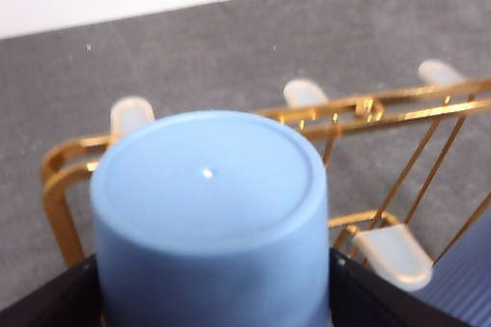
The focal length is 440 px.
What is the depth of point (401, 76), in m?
0.500
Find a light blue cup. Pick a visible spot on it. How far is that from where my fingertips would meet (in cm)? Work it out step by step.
Where the fingertips would meet: pixel (214, 265), depth ≈ 13.3 cm
Light blue cup: pixel (209, 199), depth ≈ 9.2 cm
Forward = object depth - fingertip depth = 9.2 - 13.3 = -4.1 cm
Right of the fingertips ≈ -0.1 cm
Down from the fingertips ≈ -2.2 cm
Total distance = √(forward² + right² + down²) = √((-4.1)² + (-0.1)² + (-2.2)²) = 4.7 cm
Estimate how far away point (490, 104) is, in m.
0.172
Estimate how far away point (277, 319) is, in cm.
9.3
